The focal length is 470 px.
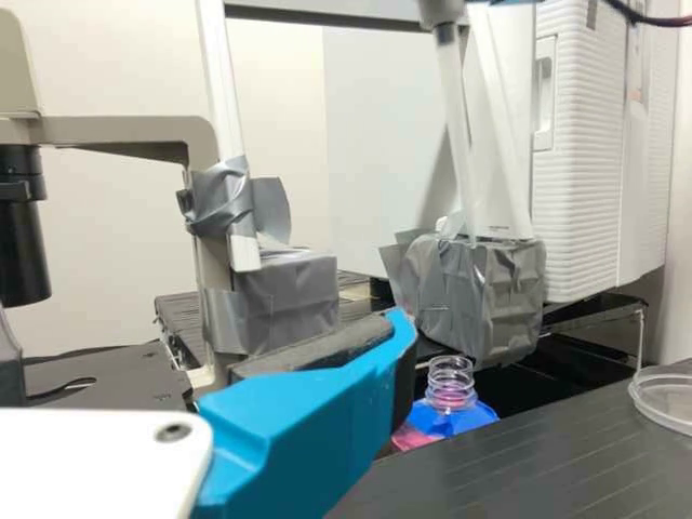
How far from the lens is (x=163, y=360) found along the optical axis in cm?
43.0

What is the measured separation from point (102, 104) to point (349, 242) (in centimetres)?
66.3

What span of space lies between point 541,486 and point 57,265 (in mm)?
1027

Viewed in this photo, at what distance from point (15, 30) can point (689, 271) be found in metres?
0.83

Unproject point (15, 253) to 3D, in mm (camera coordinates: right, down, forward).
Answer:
(-228, -4, 330)

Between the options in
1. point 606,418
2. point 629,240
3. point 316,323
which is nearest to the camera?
point 606,418

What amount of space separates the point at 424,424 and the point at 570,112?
343 millimetres

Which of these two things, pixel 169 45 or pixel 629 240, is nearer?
pixel 629 240

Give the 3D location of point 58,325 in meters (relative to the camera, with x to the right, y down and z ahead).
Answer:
(-0.611, 0.142, 1.016)

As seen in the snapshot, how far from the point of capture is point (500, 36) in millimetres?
507

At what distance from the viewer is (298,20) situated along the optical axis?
1.438 feet

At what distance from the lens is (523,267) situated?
1.561 feet

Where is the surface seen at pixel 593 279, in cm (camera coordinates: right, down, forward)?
(27.7, 2.2, 53.5)

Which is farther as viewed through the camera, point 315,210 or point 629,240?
point 315,210

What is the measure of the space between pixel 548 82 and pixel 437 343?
11.61 inches

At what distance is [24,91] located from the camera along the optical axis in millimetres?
310

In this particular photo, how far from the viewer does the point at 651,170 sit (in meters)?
0.63

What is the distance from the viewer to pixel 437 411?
1.192 feet

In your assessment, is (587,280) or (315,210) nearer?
(587,280)

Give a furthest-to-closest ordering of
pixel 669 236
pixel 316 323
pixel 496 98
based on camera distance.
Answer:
1. pixel 669 236
2. pixel 496 98
3. pixel 316 323

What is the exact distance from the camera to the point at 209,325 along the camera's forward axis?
38.9cm

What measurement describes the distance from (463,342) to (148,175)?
0.84m

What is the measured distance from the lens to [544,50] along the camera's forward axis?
1.585 ft
